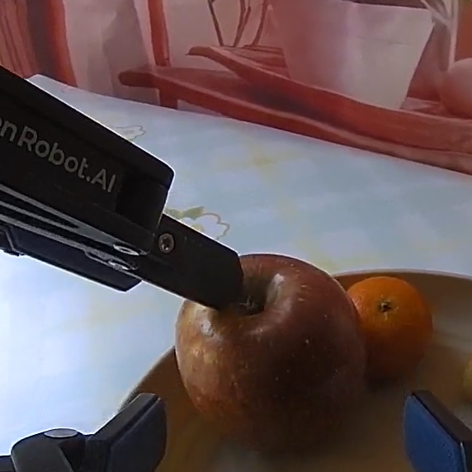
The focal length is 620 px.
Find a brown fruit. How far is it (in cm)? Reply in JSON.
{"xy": [270, 369], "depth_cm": 17.8}
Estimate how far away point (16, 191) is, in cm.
10.4
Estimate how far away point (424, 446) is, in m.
0.116
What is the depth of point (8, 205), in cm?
11.6
